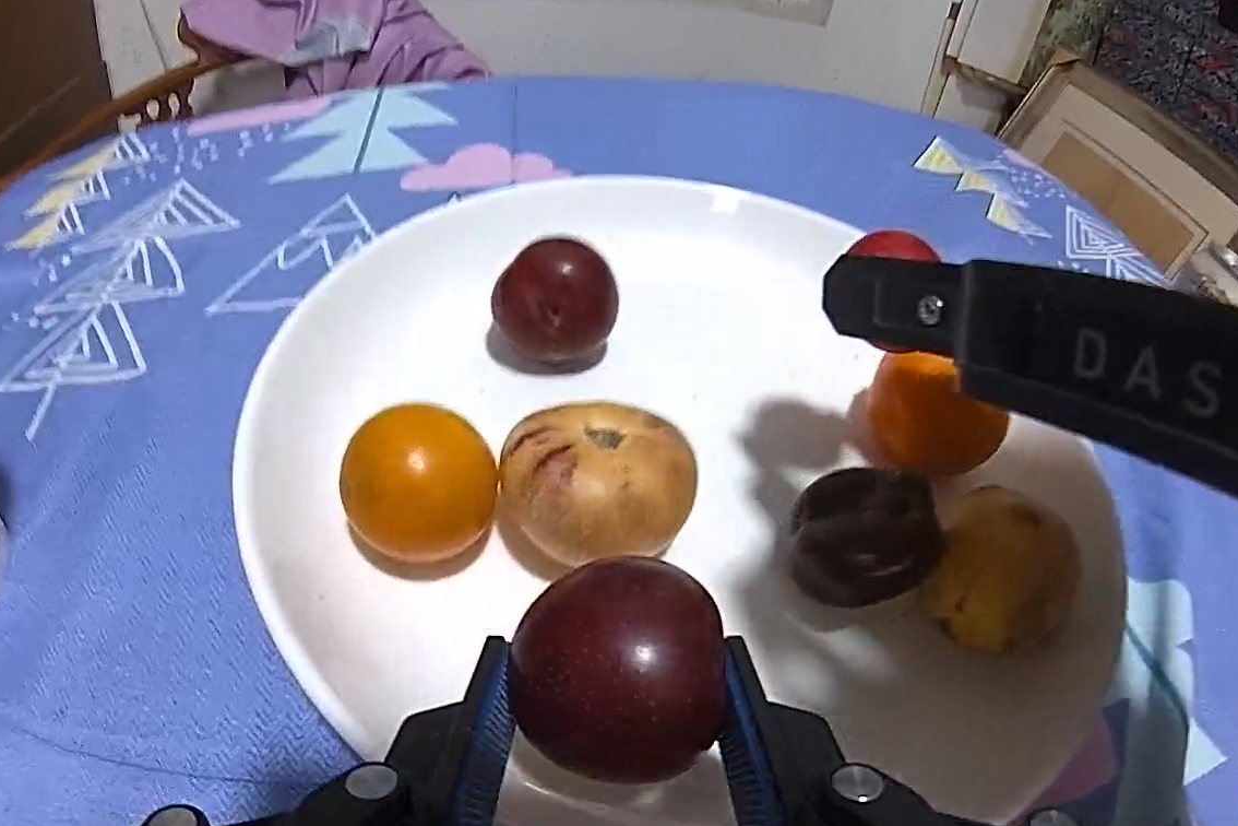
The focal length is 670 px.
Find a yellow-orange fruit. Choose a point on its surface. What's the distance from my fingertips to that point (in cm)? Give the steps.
Where the fingertips would meet: at (610, 667), depth: about 13.1 cm
Yellow-orange fruit: at (420, 481), depth: about 14.1 cm
Forward = object depth - fingertip depth = 14.1 - 13.1 = 1.0 cm
Right of the fingertips: about -4.1 cm
Down from the fingertips: about -3.7 cm
Total distance = sqrt(forward^2 + right^2 + down^2) = sqrt(1.0^2 + (-4.1)^2 + (-3.7)^2) = 5.6 cm
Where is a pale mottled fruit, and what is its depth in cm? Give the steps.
Pixel: (598, 481)
Opposite edges: (498, 496), (696, 467)
Span in the image = sqrt((696 - 498)^2 + (496 - 467)^2) = 200 px
Actual span: about 4.7 cm
Depth = focal length * actual span / span in the image = 670 * 4.7 / 200 = 15.7 cm
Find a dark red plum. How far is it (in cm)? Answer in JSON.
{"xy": [618, 671], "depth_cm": 10.1}
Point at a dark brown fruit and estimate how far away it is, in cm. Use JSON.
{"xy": [865, 537], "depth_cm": 15.0}
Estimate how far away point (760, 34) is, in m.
1.062
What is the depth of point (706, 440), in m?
0.206
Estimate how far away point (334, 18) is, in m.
0.683
